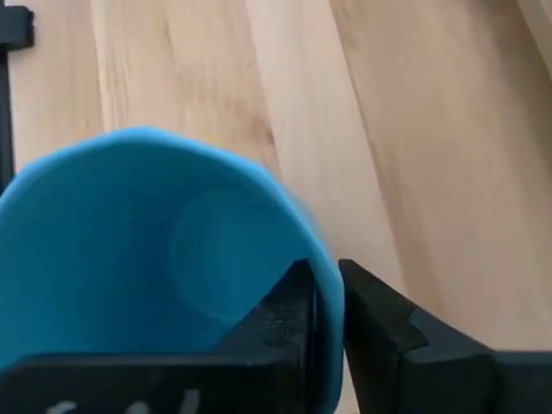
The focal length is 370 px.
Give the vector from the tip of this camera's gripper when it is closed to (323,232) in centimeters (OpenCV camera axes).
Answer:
(0.8, -0.7, 7.0)

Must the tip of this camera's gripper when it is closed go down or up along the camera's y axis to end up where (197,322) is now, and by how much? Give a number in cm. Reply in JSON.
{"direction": "down", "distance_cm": 2.4}

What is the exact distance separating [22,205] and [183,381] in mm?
74

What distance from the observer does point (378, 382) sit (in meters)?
0.070

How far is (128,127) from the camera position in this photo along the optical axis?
0.209 metres

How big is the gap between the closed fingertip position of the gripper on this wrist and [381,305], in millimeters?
35

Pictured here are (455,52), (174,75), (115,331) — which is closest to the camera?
(115,331)

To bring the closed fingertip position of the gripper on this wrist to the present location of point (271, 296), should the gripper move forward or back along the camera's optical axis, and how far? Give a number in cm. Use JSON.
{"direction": "back", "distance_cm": 2.9}

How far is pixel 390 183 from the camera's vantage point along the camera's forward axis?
0.580 ft

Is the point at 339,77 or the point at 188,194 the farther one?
the point at 339,77

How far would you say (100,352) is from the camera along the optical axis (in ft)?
0.365

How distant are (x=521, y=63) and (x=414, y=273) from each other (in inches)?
4.54

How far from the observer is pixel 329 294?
0.250 ft

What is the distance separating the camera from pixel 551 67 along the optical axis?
138 mm

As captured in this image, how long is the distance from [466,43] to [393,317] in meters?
0.171

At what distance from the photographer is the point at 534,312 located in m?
0.156

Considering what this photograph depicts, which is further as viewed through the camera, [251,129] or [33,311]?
[251,129]

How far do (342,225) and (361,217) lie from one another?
0.010 metres

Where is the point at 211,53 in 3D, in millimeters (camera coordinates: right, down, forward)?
(-36, -85, 207)

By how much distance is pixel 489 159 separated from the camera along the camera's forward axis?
0.170 metres

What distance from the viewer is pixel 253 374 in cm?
3.4

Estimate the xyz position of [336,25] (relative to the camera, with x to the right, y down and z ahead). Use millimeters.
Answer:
(32, -96, 196)

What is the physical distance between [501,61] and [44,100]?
0.249 meters

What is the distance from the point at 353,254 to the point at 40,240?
0.408ft

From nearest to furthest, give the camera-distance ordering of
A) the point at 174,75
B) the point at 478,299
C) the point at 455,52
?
the point at 478,299
the point at 455,52
the point at 174,75

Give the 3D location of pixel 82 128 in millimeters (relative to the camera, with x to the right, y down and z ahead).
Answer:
(-108, -44, 213)

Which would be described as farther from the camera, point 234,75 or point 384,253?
point 234,75
